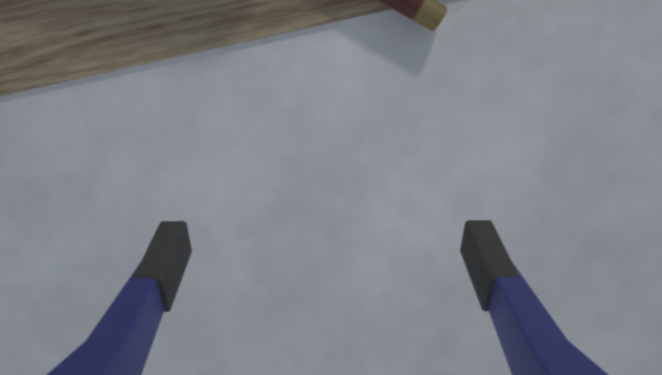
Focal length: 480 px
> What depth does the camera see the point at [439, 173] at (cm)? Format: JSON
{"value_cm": 25.4}
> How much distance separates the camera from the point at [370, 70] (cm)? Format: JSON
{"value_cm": 24.4}
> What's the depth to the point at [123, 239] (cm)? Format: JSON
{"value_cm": 26.0}
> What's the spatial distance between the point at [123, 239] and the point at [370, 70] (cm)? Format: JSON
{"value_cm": 16.1}
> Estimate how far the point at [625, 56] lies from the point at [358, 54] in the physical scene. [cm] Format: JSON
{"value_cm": 13.5}
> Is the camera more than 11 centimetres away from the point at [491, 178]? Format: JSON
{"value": true}
